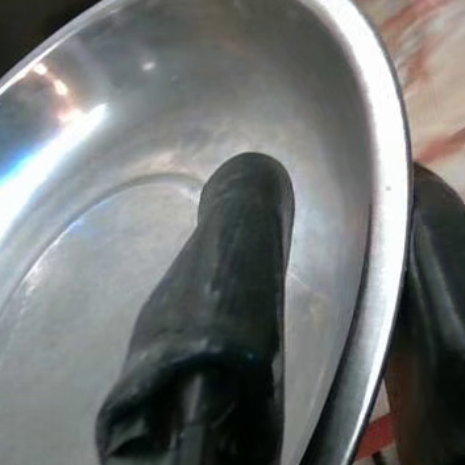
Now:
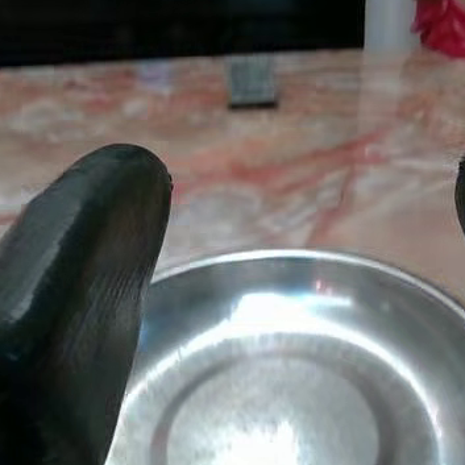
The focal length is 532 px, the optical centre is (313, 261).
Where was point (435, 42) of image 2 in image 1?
out of view
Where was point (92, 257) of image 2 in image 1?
on the gripper
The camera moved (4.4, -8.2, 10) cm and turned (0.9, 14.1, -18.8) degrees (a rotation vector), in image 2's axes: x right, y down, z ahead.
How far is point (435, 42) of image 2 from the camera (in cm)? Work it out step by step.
Same point in image 1: out of view, so can't triangulate
Depth ≈ 120.4 cm
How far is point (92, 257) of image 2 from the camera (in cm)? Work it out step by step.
Same point in image 1: it moves with the camera, so can't triangulate
Depth ≈ 6.3 cm
